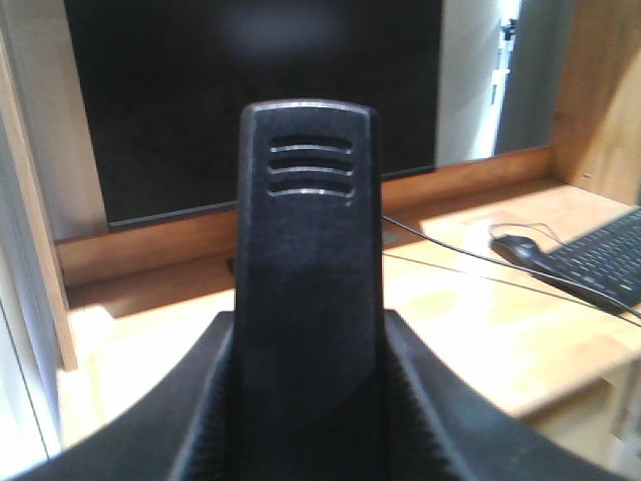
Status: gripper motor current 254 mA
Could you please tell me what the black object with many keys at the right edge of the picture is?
It is a computer keyboard.
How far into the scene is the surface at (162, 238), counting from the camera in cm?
Estimated at 84.4cm.
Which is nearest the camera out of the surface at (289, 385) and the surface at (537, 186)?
That would be the surface at (289, 385).
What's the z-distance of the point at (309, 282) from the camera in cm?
Roughly 11.3cm.
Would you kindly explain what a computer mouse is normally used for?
A computer mouse is normally used to move a pointer on a screen and click on things.
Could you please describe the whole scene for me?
The photo shows a light wooden desk with a large dark screen standing at the back and computer accessories with thin cables on the right. A dark gripper part with curved slots near its top fills the lower middle of the view.
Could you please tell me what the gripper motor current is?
The gripper motor current is 254 mA.
